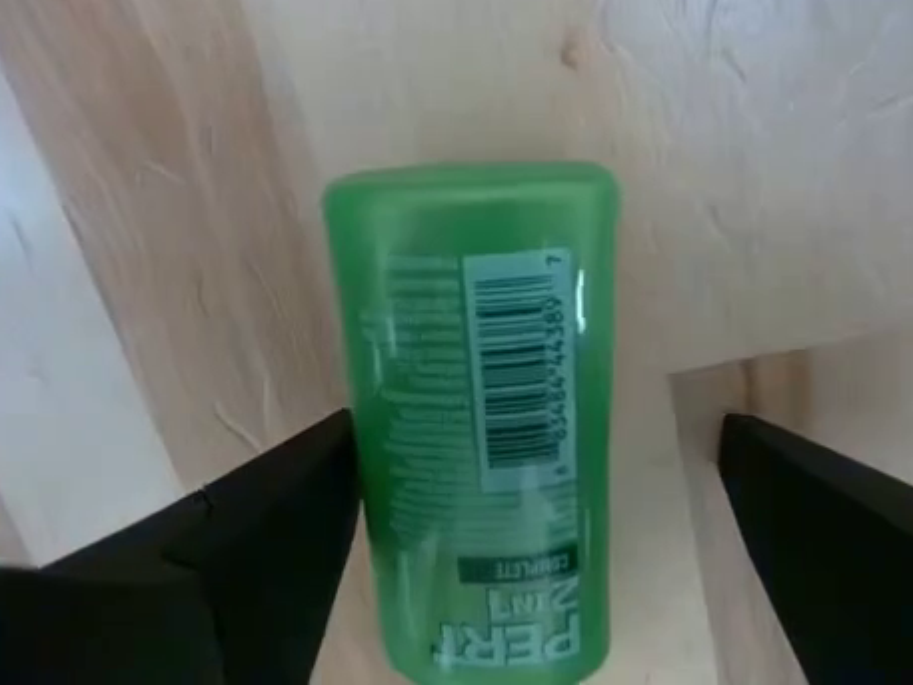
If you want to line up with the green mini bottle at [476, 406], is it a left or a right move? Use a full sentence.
The side of the gripper that the green mini bottle at [476, 406] is on is the left.
